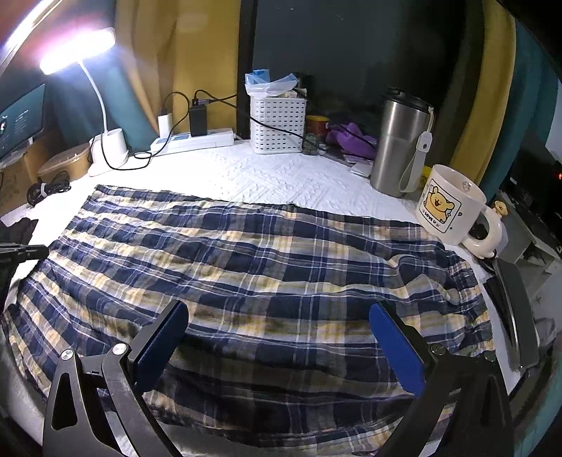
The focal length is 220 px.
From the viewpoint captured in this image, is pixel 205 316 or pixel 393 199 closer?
pixel 205 316

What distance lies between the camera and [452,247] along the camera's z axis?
0.232 meters

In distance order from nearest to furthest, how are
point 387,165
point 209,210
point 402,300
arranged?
point 402,300 < point 209,210 < point 387,165

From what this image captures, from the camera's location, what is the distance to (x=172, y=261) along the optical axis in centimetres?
16.8

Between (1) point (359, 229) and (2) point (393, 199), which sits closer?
(1) point (359, 229)

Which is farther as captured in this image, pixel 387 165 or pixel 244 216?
pixel 387 165

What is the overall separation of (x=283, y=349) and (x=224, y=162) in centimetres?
33.9

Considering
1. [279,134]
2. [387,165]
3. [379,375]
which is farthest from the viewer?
[279,134]

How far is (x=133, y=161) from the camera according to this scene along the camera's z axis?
0.373 m

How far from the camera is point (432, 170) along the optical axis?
0.231 m

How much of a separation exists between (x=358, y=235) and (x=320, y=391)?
0.433ft

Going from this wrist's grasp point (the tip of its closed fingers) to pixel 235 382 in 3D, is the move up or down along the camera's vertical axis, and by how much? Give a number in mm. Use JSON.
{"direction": "down", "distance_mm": 36}

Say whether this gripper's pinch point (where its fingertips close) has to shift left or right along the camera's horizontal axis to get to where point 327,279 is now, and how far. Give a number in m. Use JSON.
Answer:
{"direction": "right", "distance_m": 0.036}

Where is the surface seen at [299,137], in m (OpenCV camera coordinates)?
(0.040, -0.195, 0.370)

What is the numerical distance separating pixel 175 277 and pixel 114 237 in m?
0.103

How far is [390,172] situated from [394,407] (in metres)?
0.305

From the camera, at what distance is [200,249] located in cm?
18.0

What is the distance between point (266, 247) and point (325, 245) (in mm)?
48

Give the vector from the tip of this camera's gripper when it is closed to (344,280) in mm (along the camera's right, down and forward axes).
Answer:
(48, -8, 27)

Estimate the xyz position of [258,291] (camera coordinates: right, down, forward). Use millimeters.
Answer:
(-14, 36, 153)

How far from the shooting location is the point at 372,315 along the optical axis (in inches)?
4.09

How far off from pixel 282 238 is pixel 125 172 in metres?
0.371

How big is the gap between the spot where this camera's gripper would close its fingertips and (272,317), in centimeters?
1.3

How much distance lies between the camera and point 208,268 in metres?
0.168

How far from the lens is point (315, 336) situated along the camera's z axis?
11.9 centimetres

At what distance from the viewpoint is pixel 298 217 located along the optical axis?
0.195 metres

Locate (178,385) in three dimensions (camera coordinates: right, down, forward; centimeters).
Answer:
(-5.5, 7.9, 9.1)
